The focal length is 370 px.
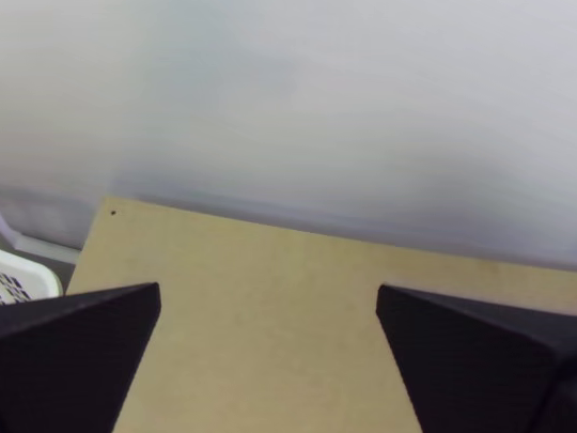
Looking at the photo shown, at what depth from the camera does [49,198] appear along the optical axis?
61.1cm

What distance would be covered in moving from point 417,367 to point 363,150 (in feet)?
1.286

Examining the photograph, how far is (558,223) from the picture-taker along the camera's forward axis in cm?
53.5

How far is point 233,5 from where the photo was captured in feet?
1.003

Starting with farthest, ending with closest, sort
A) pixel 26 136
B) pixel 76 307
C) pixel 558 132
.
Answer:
pixel 26 136, pixel 558 132, pixel 76 307

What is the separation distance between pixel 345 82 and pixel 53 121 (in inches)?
15.88

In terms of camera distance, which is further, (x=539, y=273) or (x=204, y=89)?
(x=539, y=273)

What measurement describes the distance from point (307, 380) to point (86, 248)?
1.099 feet

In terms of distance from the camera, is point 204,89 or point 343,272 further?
point 343,272

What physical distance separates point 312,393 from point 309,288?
137mm

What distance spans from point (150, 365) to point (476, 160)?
19.01 inches

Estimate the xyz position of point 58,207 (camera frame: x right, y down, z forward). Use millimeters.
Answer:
(-461, -13, 637)

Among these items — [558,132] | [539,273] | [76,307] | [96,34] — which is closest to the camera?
[76,307]

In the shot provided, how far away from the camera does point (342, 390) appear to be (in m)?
0.400

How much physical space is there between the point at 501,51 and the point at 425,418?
0.373m

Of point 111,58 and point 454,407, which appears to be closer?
point 454,407

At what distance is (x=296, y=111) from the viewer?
413 mm

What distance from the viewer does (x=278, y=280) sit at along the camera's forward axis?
1.535 feet

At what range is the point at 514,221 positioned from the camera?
0.541 m

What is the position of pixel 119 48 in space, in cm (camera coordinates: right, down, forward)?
(-18.5, -18.4, 34.5)

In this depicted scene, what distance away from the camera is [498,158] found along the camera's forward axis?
17.17 inches

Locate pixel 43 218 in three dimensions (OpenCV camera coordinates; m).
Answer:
(-0.538, 0.010, 0.683)

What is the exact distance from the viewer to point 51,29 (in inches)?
12.40
